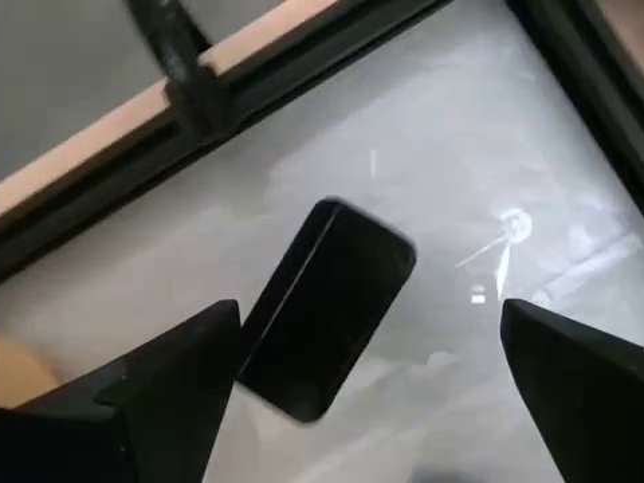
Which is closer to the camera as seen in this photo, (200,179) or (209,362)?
(209,362)

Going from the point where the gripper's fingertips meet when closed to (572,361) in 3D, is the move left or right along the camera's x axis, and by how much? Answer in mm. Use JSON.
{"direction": "right", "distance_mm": 32}

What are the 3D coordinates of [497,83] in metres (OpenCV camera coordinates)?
(0.081, -0.073, 0.200)

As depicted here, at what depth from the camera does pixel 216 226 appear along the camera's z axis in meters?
0.212

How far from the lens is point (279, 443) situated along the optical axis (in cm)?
20.5

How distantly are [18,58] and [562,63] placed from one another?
26.9 cm

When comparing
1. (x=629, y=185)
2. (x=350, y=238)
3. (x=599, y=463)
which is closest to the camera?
(x=599, y=463)

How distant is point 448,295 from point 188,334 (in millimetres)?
143

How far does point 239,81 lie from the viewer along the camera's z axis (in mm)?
194

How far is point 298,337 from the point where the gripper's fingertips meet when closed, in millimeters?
24

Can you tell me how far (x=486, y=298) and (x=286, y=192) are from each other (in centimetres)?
10.5

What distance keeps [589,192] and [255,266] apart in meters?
0.158

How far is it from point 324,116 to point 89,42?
127mm

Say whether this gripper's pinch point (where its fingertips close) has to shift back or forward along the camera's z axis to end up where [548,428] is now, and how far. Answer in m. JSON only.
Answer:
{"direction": "back", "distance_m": 0.023}

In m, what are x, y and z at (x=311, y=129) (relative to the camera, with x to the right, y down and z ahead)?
(-0.005, -0.054, 0.209)

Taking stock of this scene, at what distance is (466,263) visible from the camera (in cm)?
19.9

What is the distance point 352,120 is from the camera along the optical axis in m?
0.207

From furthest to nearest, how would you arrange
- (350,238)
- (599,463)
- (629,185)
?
(629,185)
(350,238)
(599,463)

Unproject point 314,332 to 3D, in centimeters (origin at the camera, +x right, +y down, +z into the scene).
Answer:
(-0.2, 2.5, 12.1)

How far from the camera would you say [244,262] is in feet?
0.689

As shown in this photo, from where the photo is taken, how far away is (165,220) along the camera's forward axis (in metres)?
0.215

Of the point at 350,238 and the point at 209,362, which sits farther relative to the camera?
the point at 350,238

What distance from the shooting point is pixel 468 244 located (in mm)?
199

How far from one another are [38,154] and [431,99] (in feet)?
0.649

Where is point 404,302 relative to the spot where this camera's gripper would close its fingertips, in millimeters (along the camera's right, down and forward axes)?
(25, 9, 92)

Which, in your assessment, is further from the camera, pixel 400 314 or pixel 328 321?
pixel 400 314

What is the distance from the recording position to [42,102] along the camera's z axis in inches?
8.83
